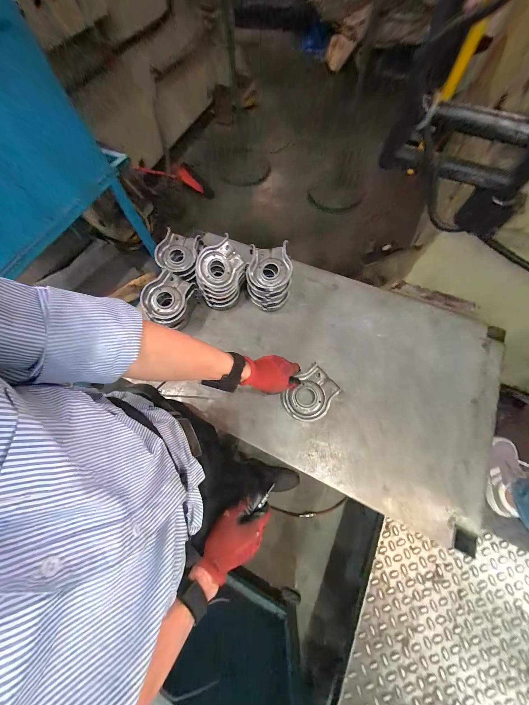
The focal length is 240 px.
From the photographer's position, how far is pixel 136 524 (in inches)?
10.20

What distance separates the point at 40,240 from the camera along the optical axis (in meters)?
0.962

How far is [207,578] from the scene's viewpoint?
13.50 inches

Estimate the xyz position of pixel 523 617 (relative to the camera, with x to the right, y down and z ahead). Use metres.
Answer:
(0.781, 0.800, 0.710)

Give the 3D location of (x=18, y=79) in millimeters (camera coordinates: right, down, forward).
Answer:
(-703, -779, 672)

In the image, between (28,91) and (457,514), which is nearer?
(457,514)

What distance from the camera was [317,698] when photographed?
0.777 metres

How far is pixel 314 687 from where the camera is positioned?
801mm

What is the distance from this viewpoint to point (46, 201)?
2.938 ft

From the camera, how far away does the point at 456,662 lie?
68.1 centimetres

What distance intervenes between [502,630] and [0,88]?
2.171 m

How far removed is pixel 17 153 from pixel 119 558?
1239 millimetres

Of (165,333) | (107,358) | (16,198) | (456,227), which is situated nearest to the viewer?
(107,358)

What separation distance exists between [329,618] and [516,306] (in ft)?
4.220

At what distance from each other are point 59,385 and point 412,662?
1.172 m

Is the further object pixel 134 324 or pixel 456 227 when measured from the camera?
pixel 456 227

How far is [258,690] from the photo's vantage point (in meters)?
0.498

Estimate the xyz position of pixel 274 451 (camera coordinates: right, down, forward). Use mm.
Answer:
(20, 210, 498)

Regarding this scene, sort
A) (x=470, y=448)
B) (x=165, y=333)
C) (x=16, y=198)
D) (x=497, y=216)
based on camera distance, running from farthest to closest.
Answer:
(x=16, y=198) → (x=470, y=448) → (x=497, y=216) → (x=165, y=333)

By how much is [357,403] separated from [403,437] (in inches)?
4.42

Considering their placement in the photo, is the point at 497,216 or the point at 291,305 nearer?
the point at 497,216

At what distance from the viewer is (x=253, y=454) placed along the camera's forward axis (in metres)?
1.185

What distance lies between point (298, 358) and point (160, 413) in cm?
32.7
